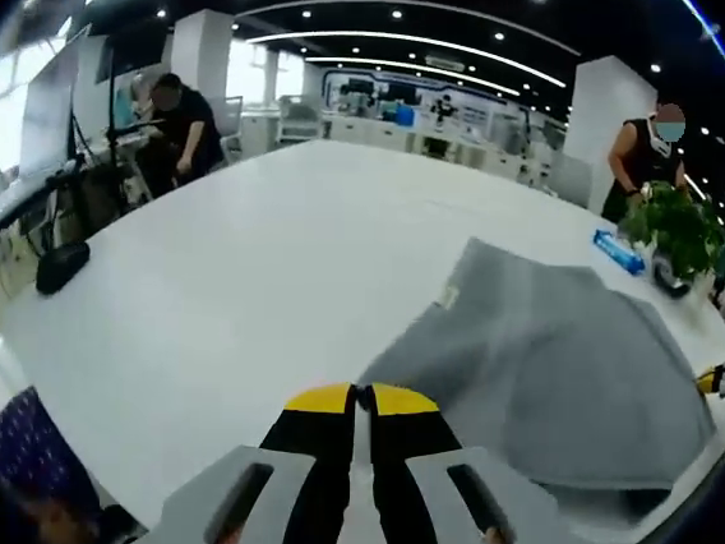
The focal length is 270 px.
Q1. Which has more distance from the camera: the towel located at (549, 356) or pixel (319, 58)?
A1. Pixel (319, 58)

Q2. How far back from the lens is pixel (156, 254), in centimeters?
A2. 25.0 cm

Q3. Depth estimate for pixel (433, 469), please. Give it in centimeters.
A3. 5.4 cm

